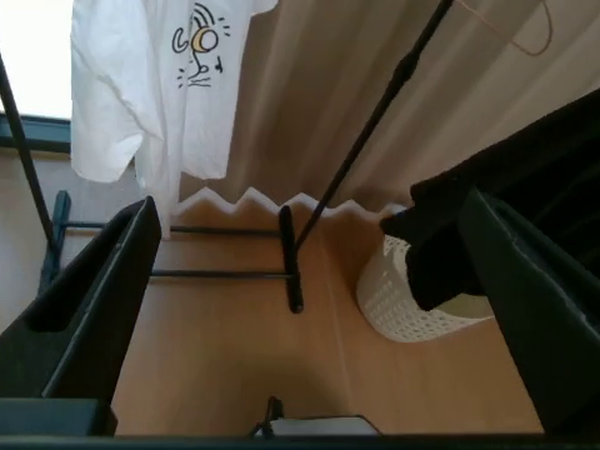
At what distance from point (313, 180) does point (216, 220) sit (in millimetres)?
375

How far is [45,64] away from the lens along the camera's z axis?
124.3cm

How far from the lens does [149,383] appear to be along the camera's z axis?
1.118m

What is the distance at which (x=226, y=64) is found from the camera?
81.7 cm

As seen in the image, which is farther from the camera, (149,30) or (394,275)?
(394,275)

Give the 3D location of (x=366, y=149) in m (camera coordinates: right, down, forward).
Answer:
(0.211, -0.242, 1.326)

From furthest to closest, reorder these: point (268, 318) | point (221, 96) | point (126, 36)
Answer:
point (268, 318) → point (221, 96) → point (126, 36)

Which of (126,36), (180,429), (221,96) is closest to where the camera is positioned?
(126,36)

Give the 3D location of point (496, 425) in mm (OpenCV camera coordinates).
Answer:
(641, 656, 1360)

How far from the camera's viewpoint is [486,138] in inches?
53.55

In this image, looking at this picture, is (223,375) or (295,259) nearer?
(223,375)

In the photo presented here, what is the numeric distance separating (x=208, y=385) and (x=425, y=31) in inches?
40.48

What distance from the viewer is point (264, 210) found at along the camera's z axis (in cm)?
156.3

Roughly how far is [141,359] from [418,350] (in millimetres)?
903

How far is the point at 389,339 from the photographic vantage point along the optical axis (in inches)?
55.76

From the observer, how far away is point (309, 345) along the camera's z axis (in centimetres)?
131.6

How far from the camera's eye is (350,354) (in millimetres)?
1341

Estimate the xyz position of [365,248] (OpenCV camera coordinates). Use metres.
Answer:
(0.251, 0.089, 1.606)

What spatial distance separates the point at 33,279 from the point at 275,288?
2.433ft

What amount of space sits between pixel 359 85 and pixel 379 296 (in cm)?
62.7

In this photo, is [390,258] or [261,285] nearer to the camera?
[390,258]

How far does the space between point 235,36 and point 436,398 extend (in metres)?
1.228

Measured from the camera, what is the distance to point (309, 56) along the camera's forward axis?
1021mm
